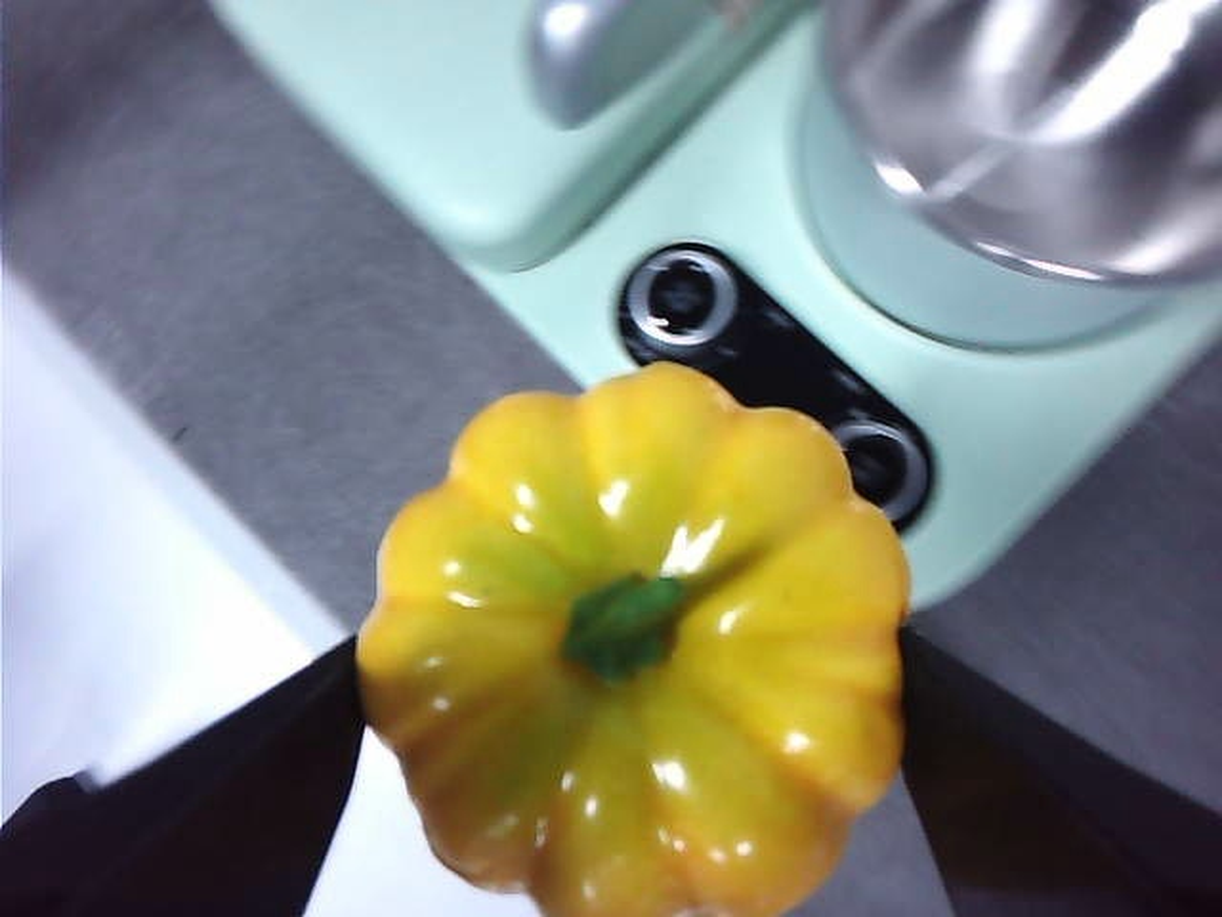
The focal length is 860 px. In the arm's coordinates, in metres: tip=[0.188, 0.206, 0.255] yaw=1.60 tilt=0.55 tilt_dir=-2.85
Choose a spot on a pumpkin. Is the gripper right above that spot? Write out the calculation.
Pumpkin: pixel (634, 637)
Spot straight below the gripper: (633, 662)
Error right in the image ≈ 0.002 m
Error up in the image ≈ 0.004 m
Image right, in the arm's axes = (cos(yaw), sin(yaw)) = (cos(1.60), sin(1.60)) = (-0.029, 1.000)
Image up, in the arm's axes = (-sin(yaw), cos(yaw)) = (-1.000, -0.029)
Move = error right × image right + error up × image up = 0.002 × (-0.029, 1.000) + 0.004 × (-1.000, -0.029) = (-0.004, 0.002) m
Goal = tip + move = (0.188, 0.206) + (-0.004, 0.002) = (0.184, 0.208) m
Length of the move = √((-0.004)² + 0.002²) = 0.004 m
Lined up (within 0.02 m)? 0.004 < 0.02, so yes
